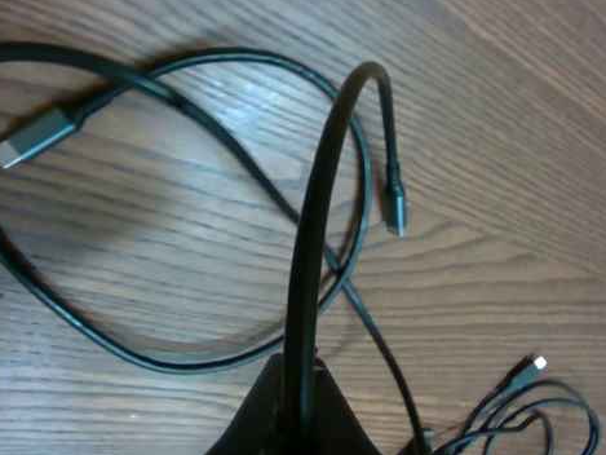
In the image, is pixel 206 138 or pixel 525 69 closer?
pixel 206 138

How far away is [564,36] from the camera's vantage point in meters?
0.223

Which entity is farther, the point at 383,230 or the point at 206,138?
the point at 383,230

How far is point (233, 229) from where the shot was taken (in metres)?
0.190

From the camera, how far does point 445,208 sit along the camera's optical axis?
9.22 inches

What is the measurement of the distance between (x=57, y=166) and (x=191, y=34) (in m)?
0.070

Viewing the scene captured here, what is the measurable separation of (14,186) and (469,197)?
0.218 m

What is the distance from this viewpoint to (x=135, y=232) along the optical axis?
17.4 cm

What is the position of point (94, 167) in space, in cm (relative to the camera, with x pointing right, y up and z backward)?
(-7.9, 2.3, -15.9)

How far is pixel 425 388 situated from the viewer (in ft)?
0.938

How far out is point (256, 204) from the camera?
0.190 metres

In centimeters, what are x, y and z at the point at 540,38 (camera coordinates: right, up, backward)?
(12.4, 9.9, -21.7)

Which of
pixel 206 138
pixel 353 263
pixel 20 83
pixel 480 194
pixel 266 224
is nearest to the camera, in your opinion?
pixel 20 83

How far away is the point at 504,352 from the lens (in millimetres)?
306

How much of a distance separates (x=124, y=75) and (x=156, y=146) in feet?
0.094

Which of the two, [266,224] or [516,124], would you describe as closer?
[266,224]

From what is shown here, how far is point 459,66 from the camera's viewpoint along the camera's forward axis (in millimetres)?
205

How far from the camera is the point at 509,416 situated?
33.7 cm

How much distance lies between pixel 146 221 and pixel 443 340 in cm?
20.2

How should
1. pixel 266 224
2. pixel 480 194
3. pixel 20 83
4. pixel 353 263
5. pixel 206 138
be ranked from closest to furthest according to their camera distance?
1. pixel 20 83
2. pixel 206 138
3. pixel 266 224
4. pixel 353 263
5. pixel 480 194

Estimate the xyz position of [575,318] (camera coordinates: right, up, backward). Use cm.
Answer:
(21.3, -7.1, -32.7)

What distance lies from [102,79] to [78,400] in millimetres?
142

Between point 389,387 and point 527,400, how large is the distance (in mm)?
153
